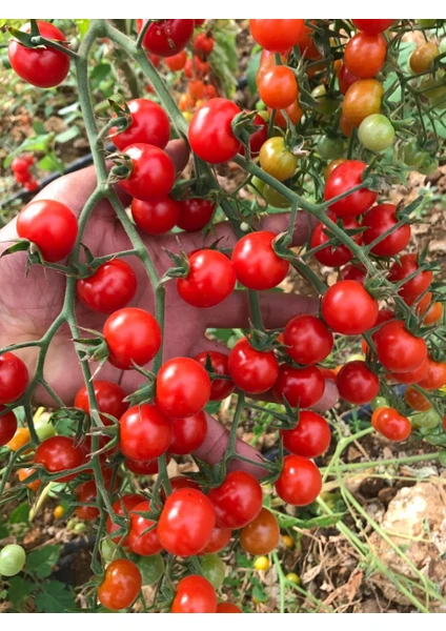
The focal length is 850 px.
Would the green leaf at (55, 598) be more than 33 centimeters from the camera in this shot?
Yes.

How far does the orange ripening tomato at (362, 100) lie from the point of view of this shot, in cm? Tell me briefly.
Maybe 39.6 centimeters.

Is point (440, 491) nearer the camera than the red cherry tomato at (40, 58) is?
No.

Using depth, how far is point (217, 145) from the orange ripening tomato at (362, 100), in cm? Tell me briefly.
I get 7.4 centimeters.

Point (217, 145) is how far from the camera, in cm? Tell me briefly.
Around 37.7 centimeters.

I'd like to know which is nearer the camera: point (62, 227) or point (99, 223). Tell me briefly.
That would be point (62, 227).

